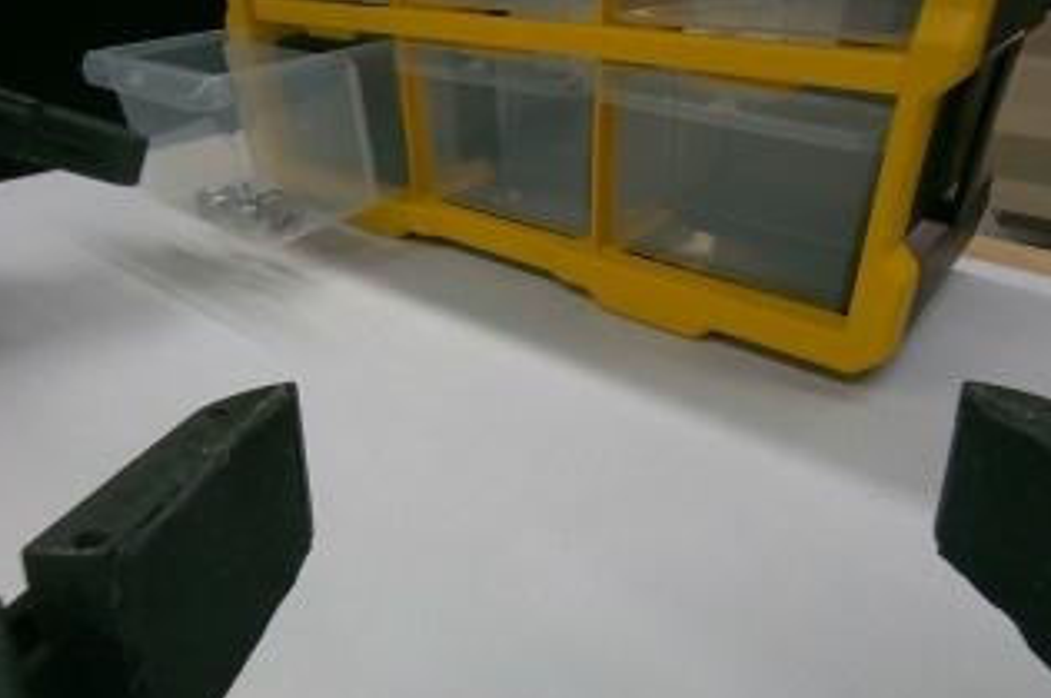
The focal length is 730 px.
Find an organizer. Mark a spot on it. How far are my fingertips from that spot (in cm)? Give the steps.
Where the fingertips would meet: at (617, 410), depth ≈ 11.2 cm
Organizer: at (693, 137), depth ≈ 28.5 cm
Forward = object depth - fingertip depth = 28.5 - 11.2 = 17.3 cm
Right of the fingertips ≈ 4.4 cm
Down from the fingertips ≈ -9.7 cm
Distance = √(forward² + right² + down²) = √(17.3² + 4.4² + (-9.7)²) = 20.3 cm
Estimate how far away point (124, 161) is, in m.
0.322
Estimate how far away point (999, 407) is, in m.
0.089
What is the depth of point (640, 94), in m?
0.276
